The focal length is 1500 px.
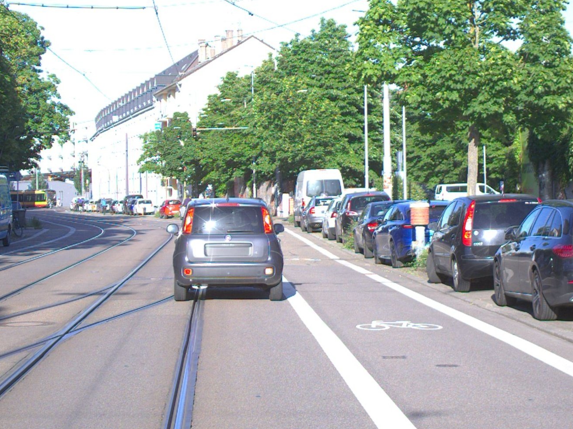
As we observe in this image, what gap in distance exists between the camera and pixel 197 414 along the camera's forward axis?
10523 millimetres

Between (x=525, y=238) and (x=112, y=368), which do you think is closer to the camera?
(x=112, y=368)

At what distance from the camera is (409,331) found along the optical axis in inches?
669

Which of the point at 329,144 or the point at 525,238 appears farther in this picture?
the point at 329,144

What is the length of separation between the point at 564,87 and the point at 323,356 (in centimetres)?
1498

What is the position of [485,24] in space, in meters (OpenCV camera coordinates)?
(3.72, -3.54, 28.27)

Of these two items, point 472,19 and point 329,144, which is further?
point 329,144

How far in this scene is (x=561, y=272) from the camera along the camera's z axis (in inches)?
684

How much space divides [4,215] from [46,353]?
34731mm

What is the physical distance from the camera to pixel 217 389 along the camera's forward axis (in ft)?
39.2

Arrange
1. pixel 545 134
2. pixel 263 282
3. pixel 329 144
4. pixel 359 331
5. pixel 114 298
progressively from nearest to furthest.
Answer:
pixel 359 331
pixel 263 282
pixel 114 298
pixel 545 134
pixel 329 144

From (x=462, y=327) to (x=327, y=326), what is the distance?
1.57m

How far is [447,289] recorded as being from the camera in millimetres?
25291

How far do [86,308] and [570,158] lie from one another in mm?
15170

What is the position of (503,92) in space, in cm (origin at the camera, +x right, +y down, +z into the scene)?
(397, -221, 2760)

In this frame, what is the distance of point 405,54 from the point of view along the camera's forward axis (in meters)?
29.1

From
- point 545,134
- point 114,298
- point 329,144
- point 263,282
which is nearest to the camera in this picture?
point 263,282

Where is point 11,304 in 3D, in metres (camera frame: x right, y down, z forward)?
(-4.02, 1.30, 21.84)

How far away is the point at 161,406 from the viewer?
11.1 m

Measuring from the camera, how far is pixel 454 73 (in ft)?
91.7

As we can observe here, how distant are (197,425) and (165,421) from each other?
0.24 m

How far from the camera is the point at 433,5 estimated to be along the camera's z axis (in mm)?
27600

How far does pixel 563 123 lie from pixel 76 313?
13.0 m
